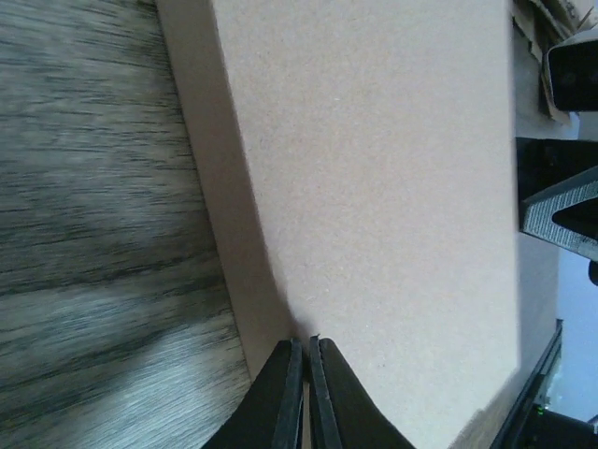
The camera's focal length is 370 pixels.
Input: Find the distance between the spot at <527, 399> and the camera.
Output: 448 millimetres.
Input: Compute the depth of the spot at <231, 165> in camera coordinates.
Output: 91 millimetres.
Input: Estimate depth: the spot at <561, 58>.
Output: 224 millimetres.
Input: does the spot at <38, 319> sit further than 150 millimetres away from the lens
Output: No.
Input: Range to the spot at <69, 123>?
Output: 81 millimetres.
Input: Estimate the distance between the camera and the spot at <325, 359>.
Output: 80 millimetres.
